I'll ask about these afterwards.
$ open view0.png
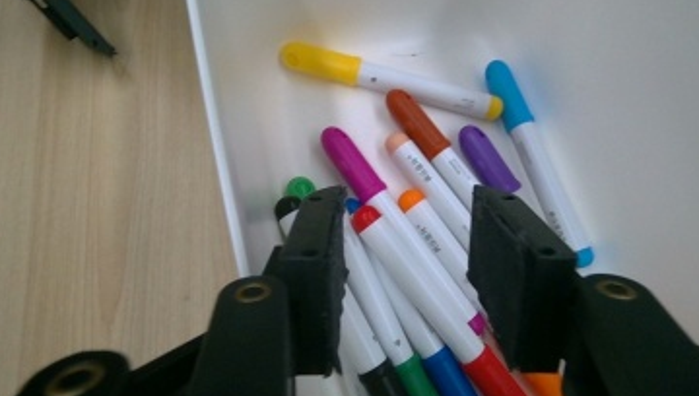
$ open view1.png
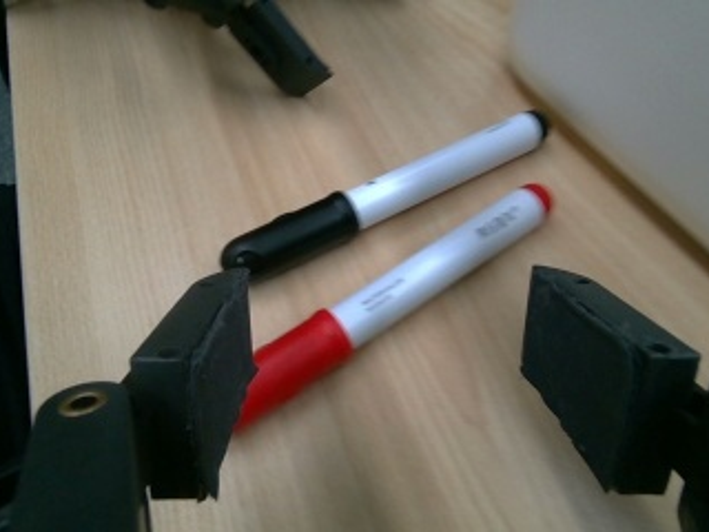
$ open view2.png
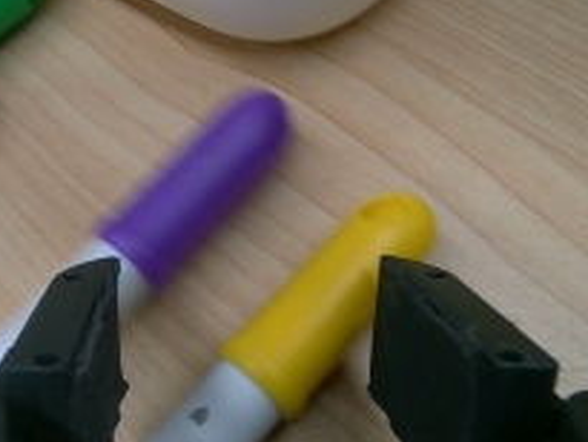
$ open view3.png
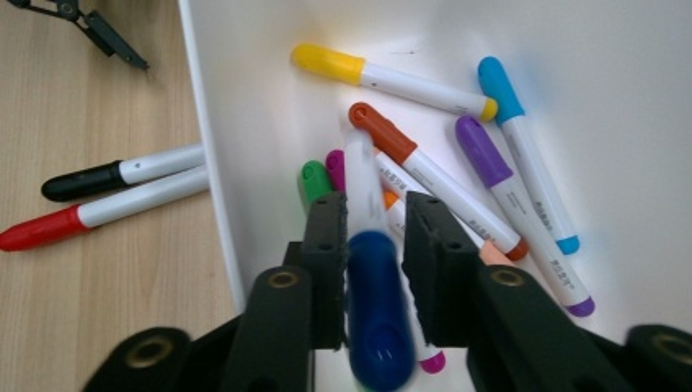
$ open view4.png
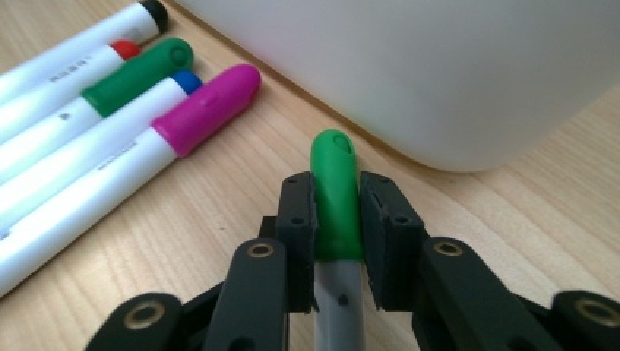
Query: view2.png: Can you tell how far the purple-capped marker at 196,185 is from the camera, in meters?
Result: 0.124 meters
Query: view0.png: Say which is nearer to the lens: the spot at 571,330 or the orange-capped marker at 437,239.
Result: the spot at 571,330
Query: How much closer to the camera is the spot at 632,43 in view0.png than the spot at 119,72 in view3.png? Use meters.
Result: 0.057 meters
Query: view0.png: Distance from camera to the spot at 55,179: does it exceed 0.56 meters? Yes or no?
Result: no
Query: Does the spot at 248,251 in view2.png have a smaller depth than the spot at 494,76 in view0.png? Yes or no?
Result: yes
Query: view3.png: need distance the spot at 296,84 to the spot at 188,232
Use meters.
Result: 0.117 meters
